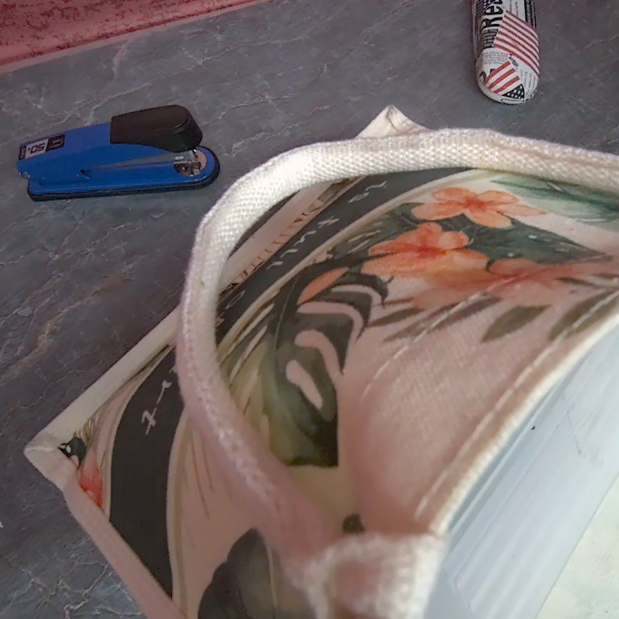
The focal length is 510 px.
1. How much does the blue stapler measure along its longest side?
A) 14.6 cm
B) 2.9 cm
C) 8.5 cm
D) 5.0 cm
A
